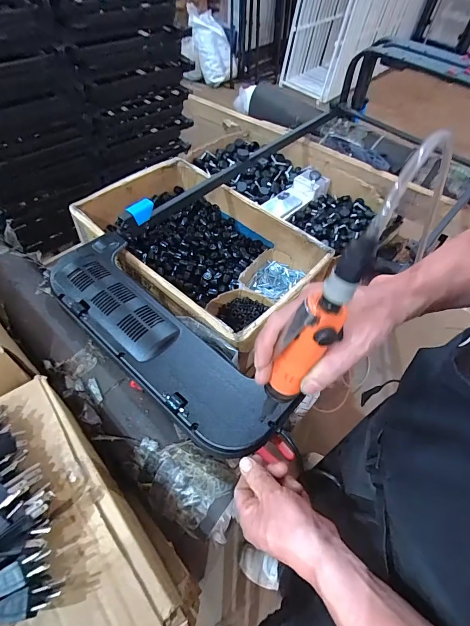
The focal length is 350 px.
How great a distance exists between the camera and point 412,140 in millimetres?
1048

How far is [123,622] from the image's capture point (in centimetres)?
34.3

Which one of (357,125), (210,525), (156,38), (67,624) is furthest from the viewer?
(156,38)

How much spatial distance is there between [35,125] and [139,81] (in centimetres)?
64.9

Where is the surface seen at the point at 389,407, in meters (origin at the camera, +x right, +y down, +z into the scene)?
(0.181, 0.111, 0.404)

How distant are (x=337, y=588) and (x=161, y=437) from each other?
0.914ft

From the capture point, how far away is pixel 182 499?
462 mm

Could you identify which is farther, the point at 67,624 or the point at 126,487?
the point at 126,487

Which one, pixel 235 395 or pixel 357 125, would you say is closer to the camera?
pixel 235 395

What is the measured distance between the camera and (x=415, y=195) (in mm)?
1032

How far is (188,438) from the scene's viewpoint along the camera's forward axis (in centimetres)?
50.6

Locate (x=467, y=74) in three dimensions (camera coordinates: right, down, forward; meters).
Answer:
(0.612, -0.628, 0.910)

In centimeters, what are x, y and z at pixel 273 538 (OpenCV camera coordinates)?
(4.1, 24.2, 37.0)

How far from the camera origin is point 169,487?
0.471 metres

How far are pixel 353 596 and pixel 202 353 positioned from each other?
0.339 metres

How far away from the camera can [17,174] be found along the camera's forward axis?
1.574m

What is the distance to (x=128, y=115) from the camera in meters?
1.909

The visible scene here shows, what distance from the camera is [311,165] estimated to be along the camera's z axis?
43.37 inches

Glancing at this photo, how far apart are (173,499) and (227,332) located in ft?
0.914

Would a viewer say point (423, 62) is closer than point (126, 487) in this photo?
No

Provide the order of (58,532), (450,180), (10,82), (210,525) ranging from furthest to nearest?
1. (10,82)
2. (450,180)
3. (210,525)
4. (58,532)

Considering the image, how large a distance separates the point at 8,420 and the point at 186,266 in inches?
22.01

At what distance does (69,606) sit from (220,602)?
957mm
